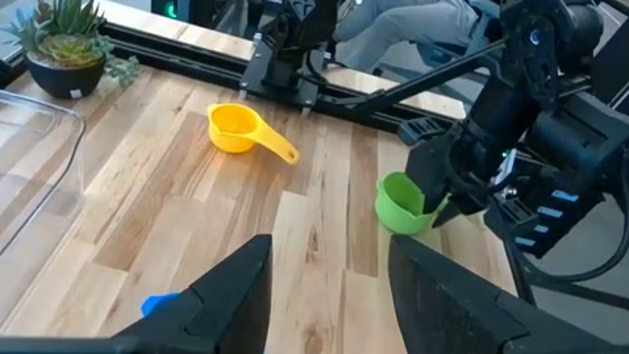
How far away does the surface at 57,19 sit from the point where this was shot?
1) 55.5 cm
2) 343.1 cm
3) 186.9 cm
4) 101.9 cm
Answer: 1
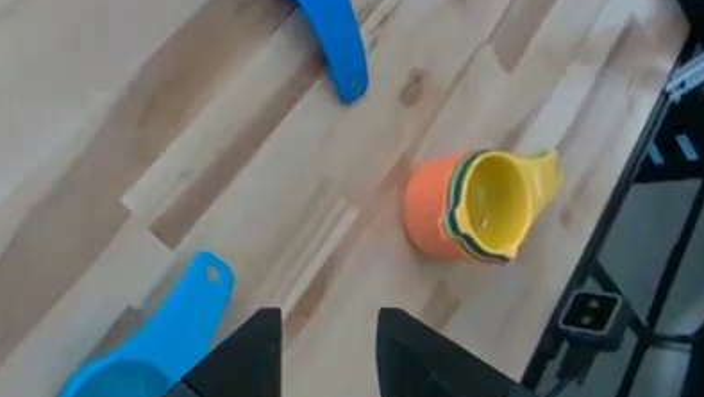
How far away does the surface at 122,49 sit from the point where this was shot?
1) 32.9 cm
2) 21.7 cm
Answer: 1
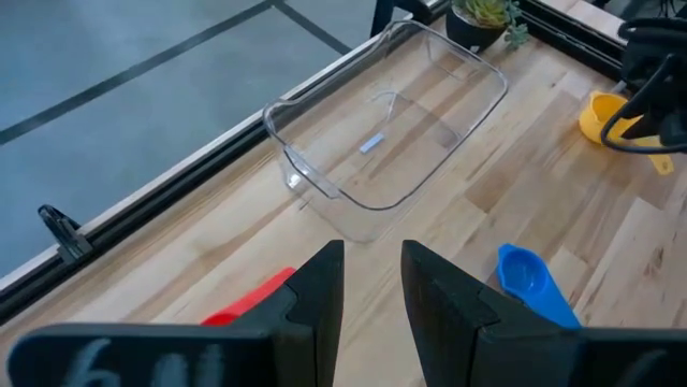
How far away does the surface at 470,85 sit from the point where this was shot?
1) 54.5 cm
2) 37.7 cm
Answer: 1
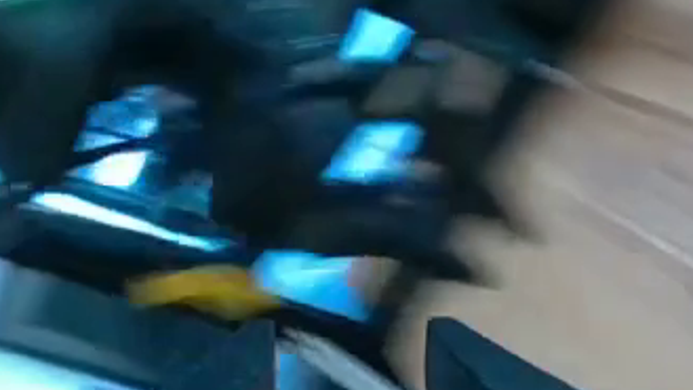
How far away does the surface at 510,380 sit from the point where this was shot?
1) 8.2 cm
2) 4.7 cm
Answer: 1
